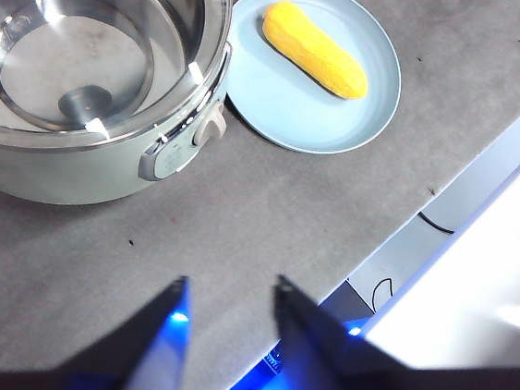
> From the camera's view, to reach the yellow corn, which way must the lid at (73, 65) travel horizontally?
right
> Can you tell me if the yellow corn is narrow enough for a gripper that opens to 9 centimeters?
Yep
> Which way does the yellow corn have to go in the picture to reach the plate at (286, 106)? Up or down?
down
> Which horizontal direction in the frame leads the lid to the plate at (286, 106)?
right
